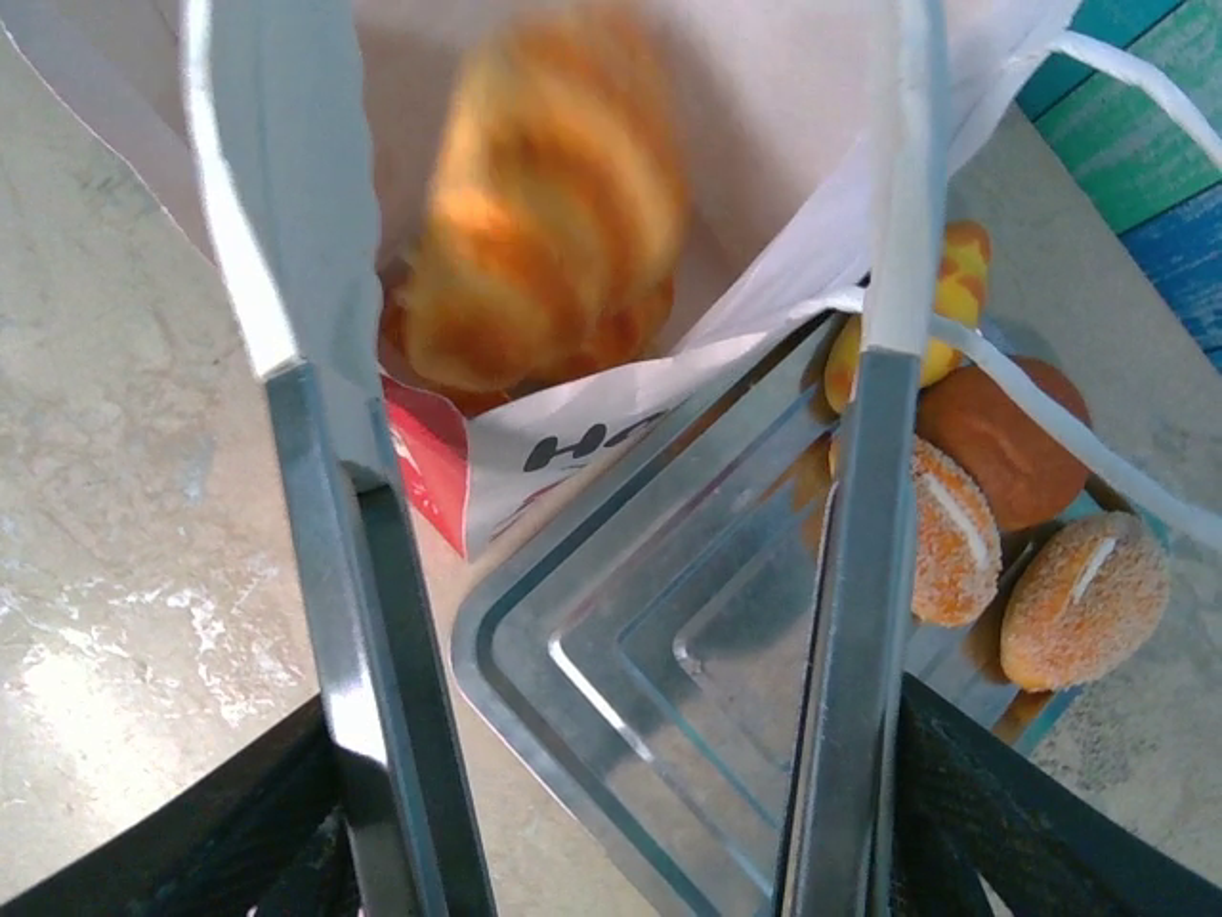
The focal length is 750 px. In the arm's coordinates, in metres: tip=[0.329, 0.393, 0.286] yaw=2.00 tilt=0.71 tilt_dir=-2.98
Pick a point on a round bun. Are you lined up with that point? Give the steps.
Round bun: at (1093, 593)
Where the gripper would land if it went straight down: (501, 630)
Error right in the image ~ 0.289 m
Error up in the image ~ 0.015 m
Image right, in the arm's axes = (cos(yaw), sin(yaw)) = (cos(2.00), sin(2.00)) = (-0.416, 0.909)
Image up, in the arm's axes = (-sin(yaw), cos(yaw)) = (-0.909, -0.416)
Move = error right * image right + error up * image up = 0.289 * (-0.416, 0.909) + 0.015 * (-0.909, -0.416) = (-0.134, 0.256) m
Goal = tip + move = (0.329, 0.393) + (-0.134, 0.256) = (0.195, 0.649) m
Length of the move = sqrt((-0.134)**2 + 0.256**2) = 0.289 m
Lined up (within 0.02 m)? 0.289 >= 0.02, so no
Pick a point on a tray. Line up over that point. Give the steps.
Tray: at (631, 650)
Where the gripper would land if it went straight down: (501, 630)
Error right in the image ~ 0.063 m
Error up in the image ~ -0.010 m
Image right, in the arm's axes = (cos(yaw), sin(yaw)) = (cos(2.00), sin(2.00)) = (-0.416, 0.909)
Image up, in the arm's axes = (-sin(yaw), cos(yaw)) = (-0.909, -0.416)
Move = error right * image right + error up * image up = 0.063 * (-0.416, 0.909) + (-0.010) * (-0.909, -0.416) = (-0.017, 0.061) m
Goal = tip + move = (0.329, 0.393) + (-0.017, 0.061) = (0.312, 0.454) m
Length of the move = sqrt((-0.017)**2 + 0.061**2) = 0.063 m
Lined up to begin with (within 0.02 m)? 0.063 >= 0.02, so no
